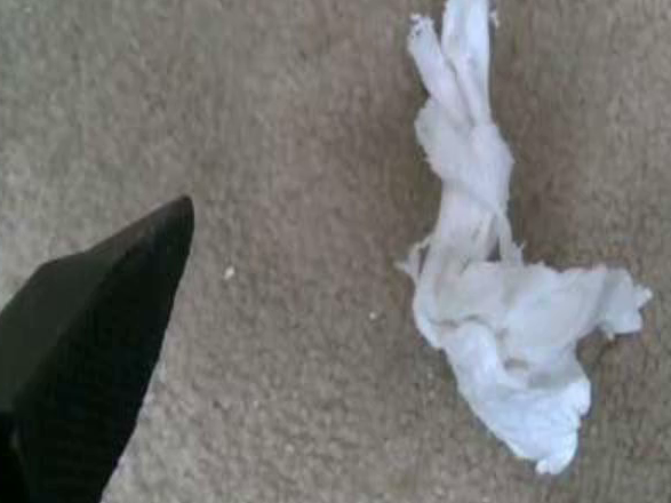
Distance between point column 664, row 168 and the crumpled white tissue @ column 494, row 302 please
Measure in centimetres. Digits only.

6.8

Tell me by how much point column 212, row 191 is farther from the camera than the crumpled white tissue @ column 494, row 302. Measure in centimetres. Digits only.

3.0

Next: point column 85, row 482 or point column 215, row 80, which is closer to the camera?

point column 85, row 482

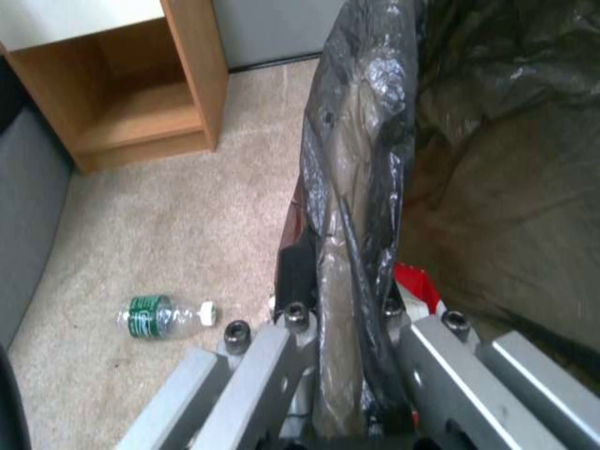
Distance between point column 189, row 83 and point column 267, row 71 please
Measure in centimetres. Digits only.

38.0

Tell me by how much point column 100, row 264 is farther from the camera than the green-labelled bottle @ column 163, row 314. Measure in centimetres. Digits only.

12.8

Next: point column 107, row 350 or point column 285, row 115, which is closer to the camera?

point column 107, row 350

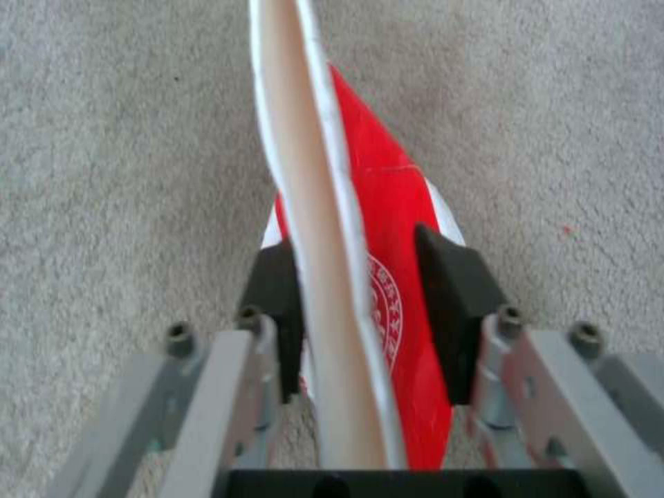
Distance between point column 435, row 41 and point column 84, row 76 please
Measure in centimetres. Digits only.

19.9

